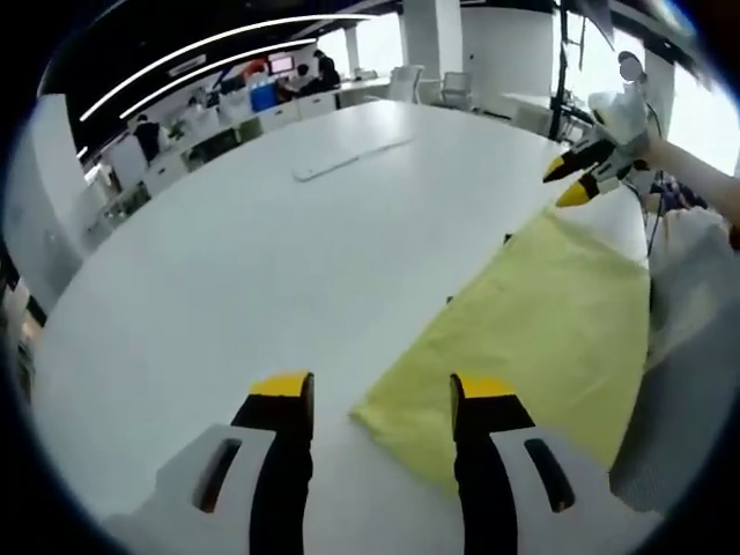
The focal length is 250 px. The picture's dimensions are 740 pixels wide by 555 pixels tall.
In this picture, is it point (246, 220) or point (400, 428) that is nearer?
point (400, 428)

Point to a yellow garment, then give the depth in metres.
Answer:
(556, 312), 0.188 metres

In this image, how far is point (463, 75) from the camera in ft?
8.687

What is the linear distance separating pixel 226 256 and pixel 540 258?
1.308 ft

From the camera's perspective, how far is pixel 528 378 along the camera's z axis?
0.501 ft

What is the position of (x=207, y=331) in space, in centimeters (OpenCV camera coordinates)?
(-18.6, 6.5, 21.2)

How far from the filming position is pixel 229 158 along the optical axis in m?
0.650

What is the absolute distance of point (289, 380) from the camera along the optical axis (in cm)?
9.3

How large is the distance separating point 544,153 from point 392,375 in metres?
0.652

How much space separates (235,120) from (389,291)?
237.3cm

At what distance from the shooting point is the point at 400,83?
1.972m

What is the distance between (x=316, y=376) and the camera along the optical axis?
0.179 metres

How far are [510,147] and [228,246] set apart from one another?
645 millimetres

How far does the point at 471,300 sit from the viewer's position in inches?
8.19

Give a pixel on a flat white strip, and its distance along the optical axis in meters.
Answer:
(347, 156), 0.480 meters

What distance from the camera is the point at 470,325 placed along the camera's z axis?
18.8cm

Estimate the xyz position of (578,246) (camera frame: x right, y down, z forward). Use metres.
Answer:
(0.260, -0.032, 0.241)

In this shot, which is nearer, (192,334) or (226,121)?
(192,334)

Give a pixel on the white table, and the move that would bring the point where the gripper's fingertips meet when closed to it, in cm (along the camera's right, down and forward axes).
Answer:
(230, 266), offset (-19.1, -5.6, 15.3)

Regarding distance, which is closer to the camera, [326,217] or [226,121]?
[326,217]
